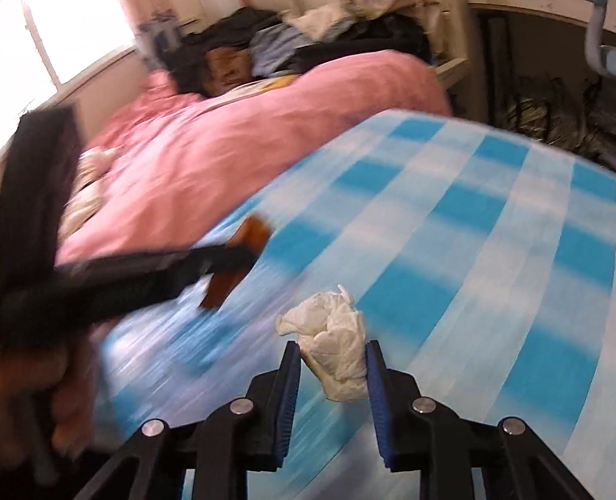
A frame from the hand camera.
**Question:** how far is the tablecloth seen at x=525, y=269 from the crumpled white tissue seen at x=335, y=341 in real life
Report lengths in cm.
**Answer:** Around 15.7 centimeters.

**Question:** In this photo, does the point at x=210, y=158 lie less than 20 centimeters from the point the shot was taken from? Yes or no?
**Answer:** No.

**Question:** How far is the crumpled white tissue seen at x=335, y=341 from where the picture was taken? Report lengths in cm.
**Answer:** That's 12.0 centimeters.

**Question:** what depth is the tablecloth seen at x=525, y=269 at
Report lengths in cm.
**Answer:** That's 17.1 centimeters.

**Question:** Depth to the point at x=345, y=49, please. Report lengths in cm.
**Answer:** That's 59.2 centimeters.

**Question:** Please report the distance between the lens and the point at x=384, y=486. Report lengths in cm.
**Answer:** 11.4 centimeters.

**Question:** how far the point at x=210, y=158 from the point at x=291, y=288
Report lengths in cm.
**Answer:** Estimated: 25.6 centimeters.

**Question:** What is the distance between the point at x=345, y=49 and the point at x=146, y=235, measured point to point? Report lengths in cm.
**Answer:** Best guess: 60.6 centimeters.

